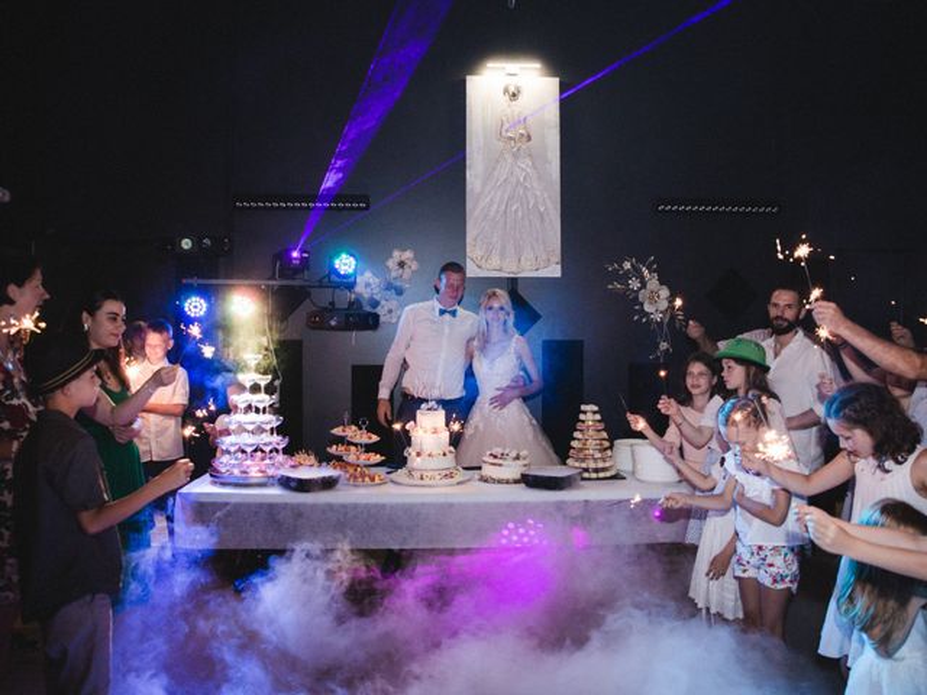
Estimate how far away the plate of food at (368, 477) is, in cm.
422.1
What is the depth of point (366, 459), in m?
4.438
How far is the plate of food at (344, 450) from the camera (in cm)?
458.2
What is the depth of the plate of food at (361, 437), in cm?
457.4
